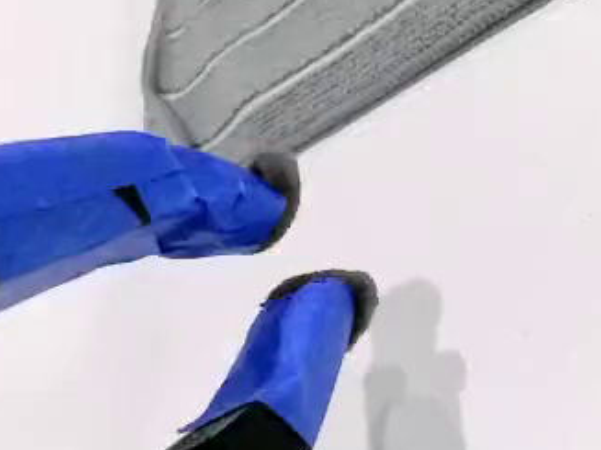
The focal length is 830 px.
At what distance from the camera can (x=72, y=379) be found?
0.840 feet

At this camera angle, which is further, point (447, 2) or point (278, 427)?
point (447, 2)

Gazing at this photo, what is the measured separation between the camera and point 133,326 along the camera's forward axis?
9.29 inches

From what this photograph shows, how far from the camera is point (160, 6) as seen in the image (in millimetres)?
265

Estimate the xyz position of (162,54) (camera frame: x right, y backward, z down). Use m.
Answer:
(-0.041, -0.254, -0.051)

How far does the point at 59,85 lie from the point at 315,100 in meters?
0.17

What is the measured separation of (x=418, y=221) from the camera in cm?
15.7

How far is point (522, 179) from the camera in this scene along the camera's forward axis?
0.453ft

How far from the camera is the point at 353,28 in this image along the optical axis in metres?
0.18

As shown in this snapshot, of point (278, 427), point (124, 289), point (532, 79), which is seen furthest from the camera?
point (124, 289)

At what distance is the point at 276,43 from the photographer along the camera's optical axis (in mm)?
205

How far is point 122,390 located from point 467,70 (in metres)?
0.13

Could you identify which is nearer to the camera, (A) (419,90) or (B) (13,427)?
(A) (419,90)

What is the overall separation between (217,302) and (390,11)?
8.1cm

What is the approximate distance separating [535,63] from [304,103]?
63 millimetres

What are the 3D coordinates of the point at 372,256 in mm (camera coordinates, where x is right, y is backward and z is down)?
(14, -165, 6)

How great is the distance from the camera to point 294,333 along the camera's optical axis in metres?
0.12

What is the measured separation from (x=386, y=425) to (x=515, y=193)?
0.05m

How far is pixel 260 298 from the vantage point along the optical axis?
192 mm

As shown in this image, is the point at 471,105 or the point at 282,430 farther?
the point at 471,105

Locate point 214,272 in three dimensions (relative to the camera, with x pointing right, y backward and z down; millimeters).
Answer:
(-21, -210, 12)

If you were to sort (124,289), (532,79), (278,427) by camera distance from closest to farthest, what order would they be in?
1. (278,427)
2. (532,79)
3. (124,289)

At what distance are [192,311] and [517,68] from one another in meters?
0.11
